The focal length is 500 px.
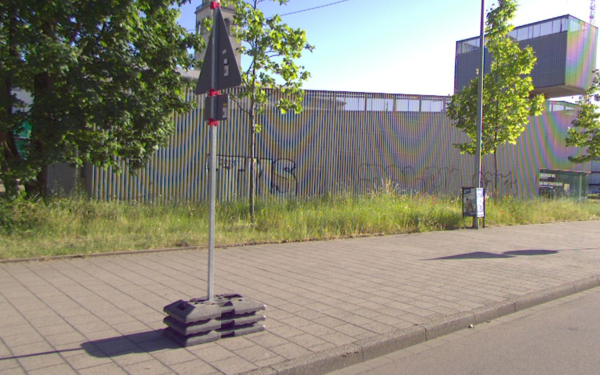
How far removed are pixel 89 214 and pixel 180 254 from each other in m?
4.35

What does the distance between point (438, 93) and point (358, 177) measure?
7.38m

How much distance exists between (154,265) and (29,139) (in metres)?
4.95

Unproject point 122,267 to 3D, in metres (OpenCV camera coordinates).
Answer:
(-2.63, 1.14, 7.30)

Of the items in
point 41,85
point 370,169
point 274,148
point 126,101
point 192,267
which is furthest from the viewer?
point 370,169

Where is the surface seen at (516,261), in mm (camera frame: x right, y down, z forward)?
(4024, 1335, 9386)

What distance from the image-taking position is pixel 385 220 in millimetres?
13677

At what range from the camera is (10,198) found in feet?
35.2

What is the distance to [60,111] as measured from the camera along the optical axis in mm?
10393

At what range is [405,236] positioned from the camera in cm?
1274

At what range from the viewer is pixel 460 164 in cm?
2925

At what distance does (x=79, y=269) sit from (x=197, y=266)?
167cm

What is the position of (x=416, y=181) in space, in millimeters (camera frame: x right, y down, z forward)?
(6231, -290, 27001)

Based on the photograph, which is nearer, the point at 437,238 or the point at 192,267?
the point at 192,267

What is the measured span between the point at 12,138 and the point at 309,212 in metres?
7.84

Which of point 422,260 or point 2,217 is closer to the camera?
point 422,260

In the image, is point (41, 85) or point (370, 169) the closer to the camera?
point (41, 85)

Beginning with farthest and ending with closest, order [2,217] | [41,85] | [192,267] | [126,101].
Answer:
[41,85]
[126,101]
[2,217]
[192,267]

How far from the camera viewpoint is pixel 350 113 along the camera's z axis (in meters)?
24.1

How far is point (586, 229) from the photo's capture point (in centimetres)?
1653

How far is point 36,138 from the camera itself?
10.6 m

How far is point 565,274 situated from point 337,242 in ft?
14.4

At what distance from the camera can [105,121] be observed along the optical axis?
10.9 meters
